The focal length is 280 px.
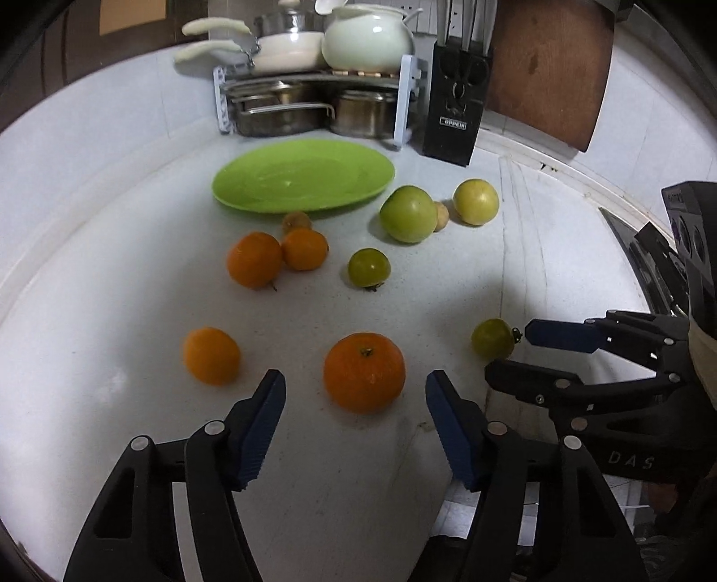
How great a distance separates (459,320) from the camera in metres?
0.183

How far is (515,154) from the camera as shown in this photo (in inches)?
17.95

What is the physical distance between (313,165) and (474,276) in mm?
255

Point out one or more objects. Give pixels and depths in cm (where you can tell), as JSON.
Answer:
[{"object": "wooden board", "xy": [551, 67]}, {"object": "large orange", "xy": [364, 373], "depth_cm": 12.0}, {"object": "empty green plate", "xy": [304, 176], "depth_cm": 31.1}, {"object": "black knife block", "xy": [455, 108], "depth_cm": 32.6}]

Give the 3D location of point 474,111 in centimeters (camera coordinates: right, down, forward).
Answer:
(18.3, -29.5, 31.8)

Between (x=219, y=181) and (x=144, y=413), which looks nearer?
(x=144, y=413)

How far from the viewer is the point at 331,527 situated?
100 millimetres

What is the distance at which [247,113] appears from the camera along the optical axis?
35.4cm

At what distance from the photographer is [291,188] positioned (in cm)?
28.7

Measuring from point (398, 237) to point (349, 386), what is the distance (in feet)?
0.466

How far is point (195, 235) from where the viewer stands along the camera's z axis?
0.236 metres

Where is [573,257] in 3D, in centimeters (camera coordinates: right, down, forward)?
(26.3, -5.5, 25.2)

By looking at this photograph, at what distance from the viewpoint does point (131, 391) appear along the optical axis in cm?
13.2

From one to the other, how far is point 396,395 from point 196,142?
0.602m

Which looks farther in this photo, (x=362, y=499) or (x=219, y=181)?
(x=219, y=181)

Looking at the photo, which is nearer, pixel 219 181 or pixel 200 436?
pixel 200 436

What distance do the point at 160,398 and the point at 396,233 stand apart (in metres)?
0.211

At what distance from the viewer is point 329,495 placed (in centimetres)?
11.1
